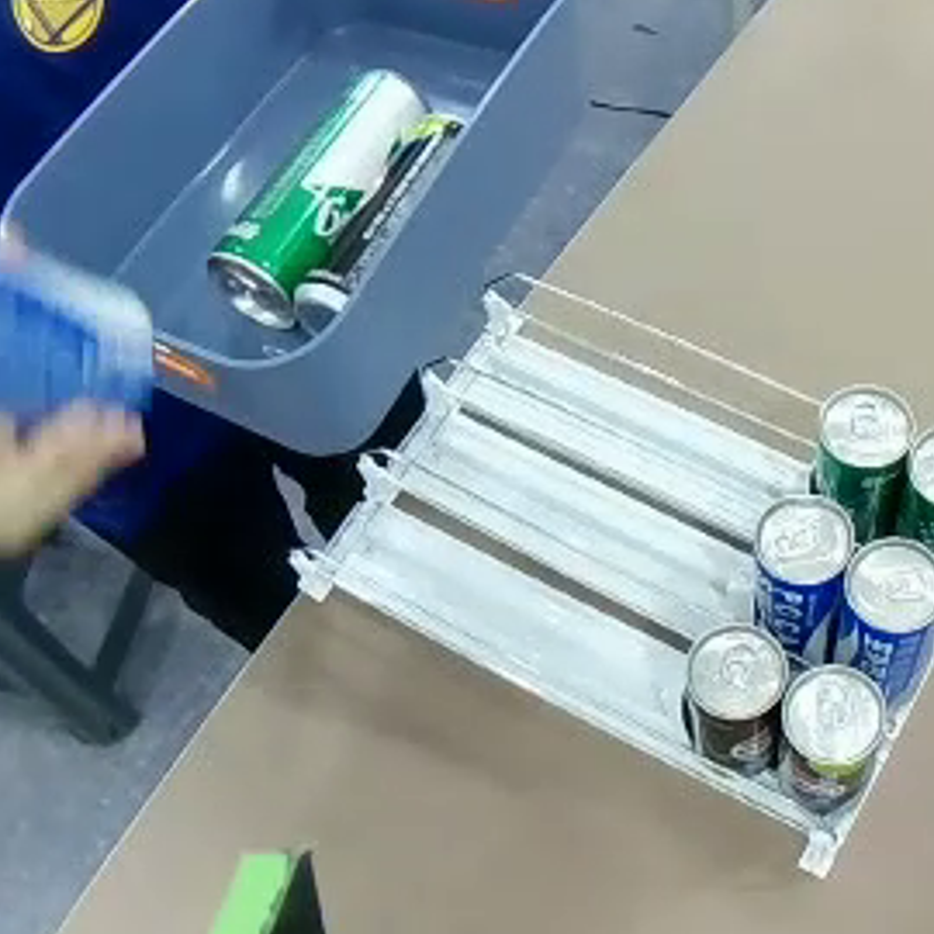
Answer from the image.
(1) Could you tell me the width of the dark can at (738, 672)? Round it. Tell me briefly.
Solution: I'd say 2 inches.
